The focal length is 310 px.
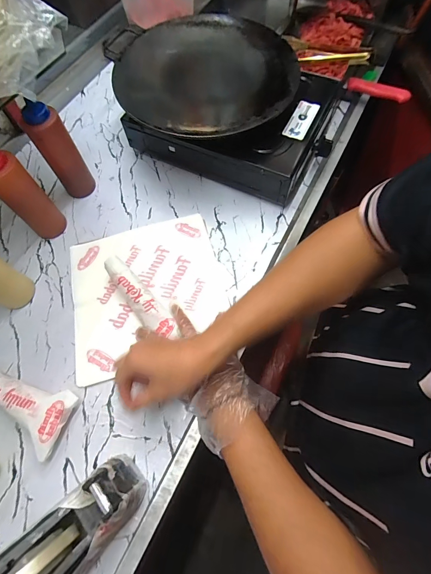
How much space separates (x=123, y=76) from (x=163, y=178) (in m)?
0.192

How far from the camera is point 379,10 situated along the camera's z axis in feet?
2.316

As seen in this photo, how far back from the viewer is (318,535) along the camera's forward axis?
310mm

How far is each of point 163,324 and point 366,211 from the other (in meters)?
0.318

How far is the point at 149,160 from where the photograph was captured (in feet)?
2.086

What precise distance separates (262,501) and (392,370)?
7.29 inches

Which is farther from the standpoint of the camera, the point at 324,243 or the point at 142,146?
the point at 142,146

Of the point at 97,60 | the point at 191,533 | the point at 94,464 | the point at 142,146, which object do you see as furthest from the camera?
the point at 191,533

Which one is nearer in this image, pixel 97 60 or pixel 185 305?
pixel 185 305

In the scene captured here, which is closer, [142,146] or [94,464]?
[94,464]

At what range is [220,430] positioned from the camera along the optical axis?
0.387 metres

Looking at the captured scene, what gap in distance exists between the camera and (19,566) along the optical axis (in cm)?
31.5

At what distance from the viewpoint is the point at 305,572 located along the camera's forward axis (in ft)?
0.987

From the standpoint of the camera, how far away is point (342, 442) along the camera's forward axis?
1.145 ft

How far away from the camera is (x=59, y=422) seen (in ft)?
1.432

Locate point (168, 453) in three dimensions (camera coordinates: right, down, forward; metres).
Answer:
(-0.066, 0.225, 0.445)

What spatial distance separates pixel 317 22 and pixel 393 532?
91.8 cm

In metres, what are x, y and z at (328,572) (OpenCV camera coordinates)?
(0.095, 0.241, 0.293)

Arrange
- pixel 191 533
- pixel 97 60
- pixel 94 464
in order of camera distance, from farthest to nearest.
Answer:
pixel 191 533, pixel 97 60, pixel 94 464

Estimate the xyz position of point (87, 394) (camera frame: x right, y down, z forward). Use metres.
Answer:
(-0.192, 0.157, 0.471)

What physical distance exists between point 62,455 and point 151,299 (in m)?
0.246

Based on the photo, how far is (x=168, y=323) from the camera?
48.6 centimetres

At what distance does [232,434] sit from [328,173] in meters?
0.501
